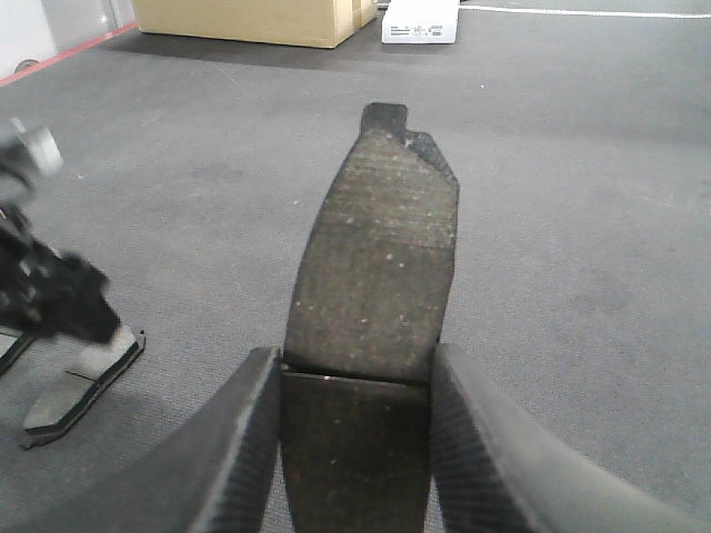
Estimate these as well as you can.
Measured from the camera, is the point at (672,93) farther than the point at (440,257)? Reply YES or NO.
YES.

Let me know whether the point at (630,283) is farther from the camera than 8.3 inches. Reply YES or NO.
YES.

Estimate the distance that separates the point at (630,283) and the point at (222,96).
Approximately 26.4 inches.

Tell me the distance from the camera to the point at (511,208).
Approximately 23.3 inches.

How far are the point at (379,441) and the point at (672,93) from each other?
Approximately 35.1 inches.

Does the camera see the point at (379,441) from a shorter distance than the point at (458,27)? Reply YES or NO.
YES.

